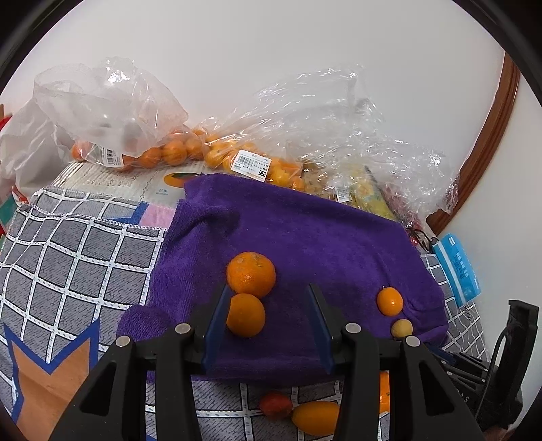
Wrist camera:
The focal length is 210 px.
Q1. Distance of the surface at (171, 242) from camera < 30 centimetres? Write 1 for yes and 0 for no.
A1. 1

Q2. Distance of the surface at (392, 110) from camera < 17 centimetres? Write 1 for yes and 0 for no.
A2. 0

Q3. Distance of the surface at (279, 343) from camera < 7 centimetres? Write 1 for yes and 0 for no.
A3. 0

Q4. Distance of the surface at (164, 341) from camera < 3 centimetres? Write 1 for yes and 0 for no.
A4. 0

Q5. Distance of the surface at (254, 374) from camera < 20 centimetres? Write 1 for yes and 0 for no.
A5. 1

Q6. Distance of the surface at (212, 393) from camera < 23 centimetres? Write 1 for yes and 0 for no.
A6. 1

